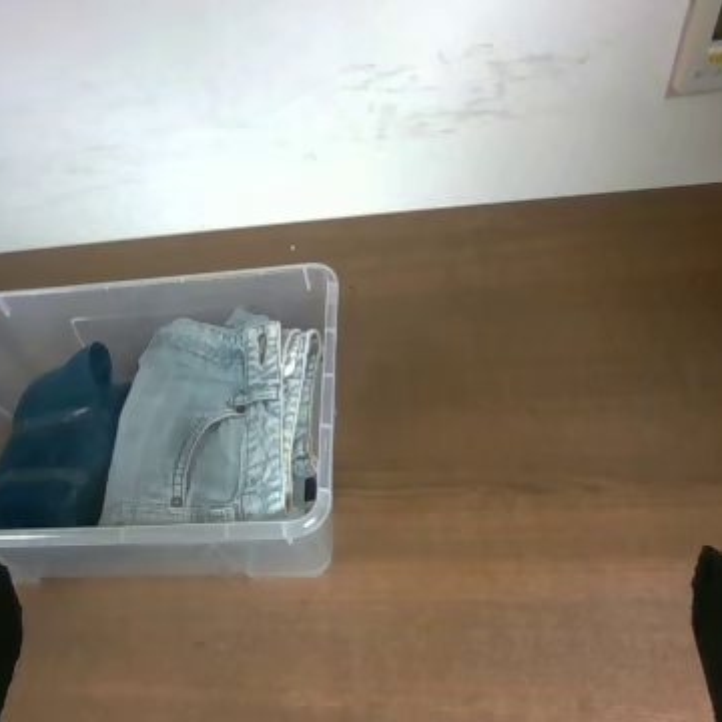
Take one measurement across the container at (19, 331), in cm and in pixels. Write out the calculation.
Real span: about 28.4 cm
Edges: (95, 286), (99, 575)
Span in the image = sqrt((99 - 95)^2 + (575 - 286)^2) = 289 px
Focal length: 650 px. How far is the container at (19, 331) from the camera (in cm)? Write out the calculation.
Distance from the camera = focal length * real span / span in the image = 650 * 28.4 / 289 = 63.9 cm
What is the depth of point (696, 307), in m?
0.707
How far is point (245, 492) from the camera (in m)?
0.529
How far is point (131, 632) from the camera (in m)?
0.568
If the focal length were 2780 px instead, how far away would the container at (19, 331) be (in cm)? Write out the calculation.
Distance from the camera = focal length * real span / span in the image = 2780 * 28.4 / 289 = 273.2 cm
